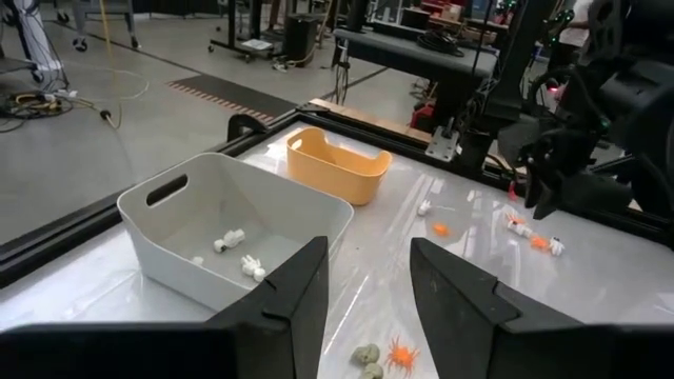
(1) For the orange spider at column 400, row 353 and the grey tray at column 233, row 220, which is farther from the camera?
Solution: grey tray
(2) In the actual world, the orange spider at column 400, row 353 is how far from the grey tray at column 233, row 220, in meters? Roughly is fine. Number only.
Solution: 0.24
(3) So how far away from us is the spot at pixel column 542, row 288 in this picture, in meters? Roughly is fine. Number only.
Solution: 0.42
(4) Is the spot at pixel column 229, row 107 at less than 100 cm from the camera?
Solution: no
